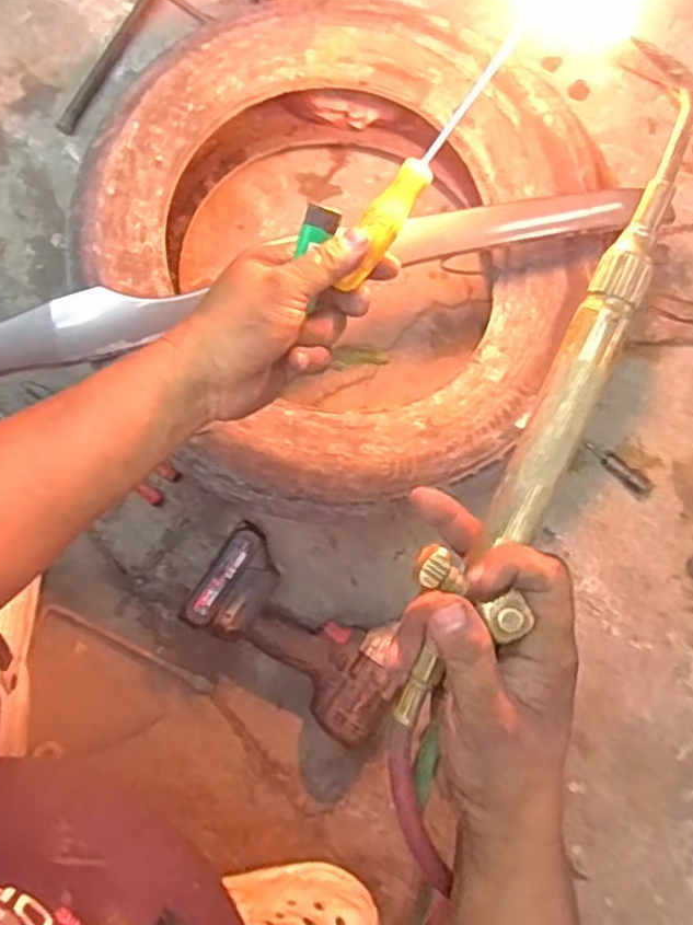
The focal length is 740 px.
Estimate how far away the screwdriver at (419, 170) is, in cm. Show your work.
Edges: (513, 27), (338, 290)
True span across the view ~ 19.8 cm
Span in pixels = sqrt((513 - 338)**2 + (290 - 27)**2) = 316 px
Depth = focal length * true span / span in pixels = 740 * 19.8 / 316 = 46.4 cm
